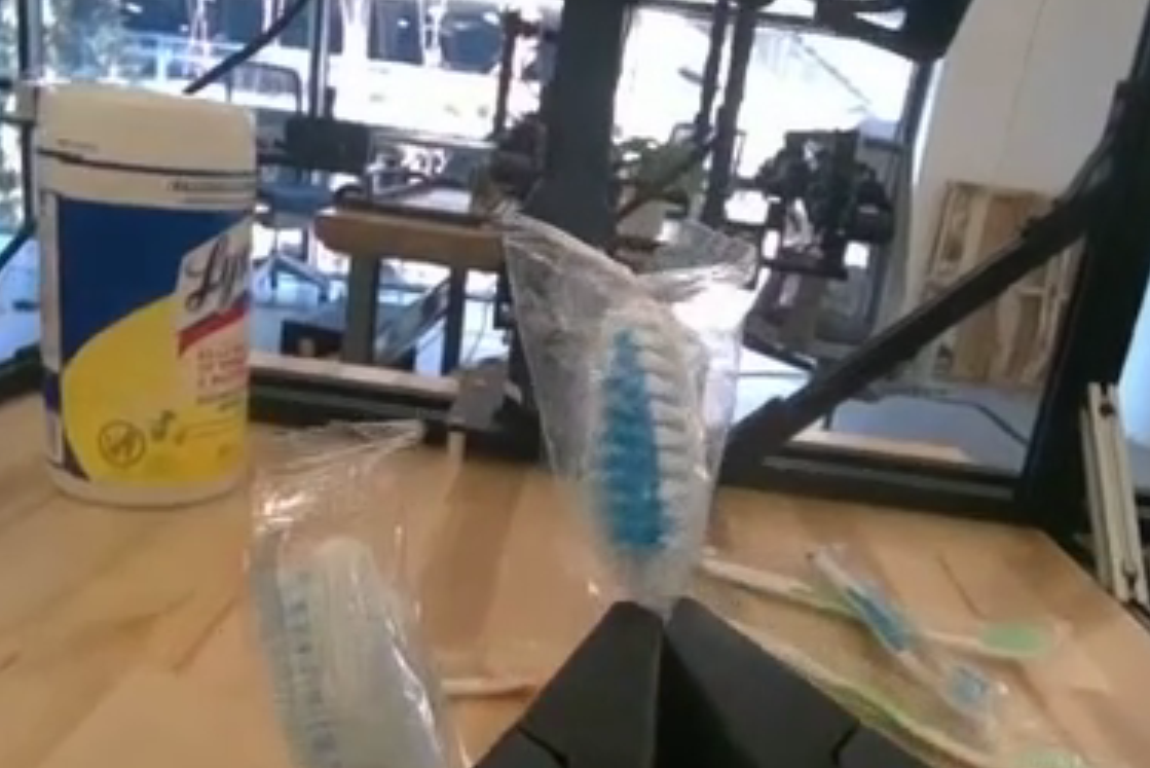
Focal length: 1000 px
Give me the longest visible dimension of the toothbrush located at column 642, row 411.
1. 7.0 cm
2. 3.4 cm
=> 2
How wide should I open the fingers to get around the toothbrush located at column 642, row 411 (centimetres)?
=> 1.3 cm
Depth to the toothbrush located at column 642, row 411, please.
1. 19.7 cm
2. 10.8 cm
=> 2
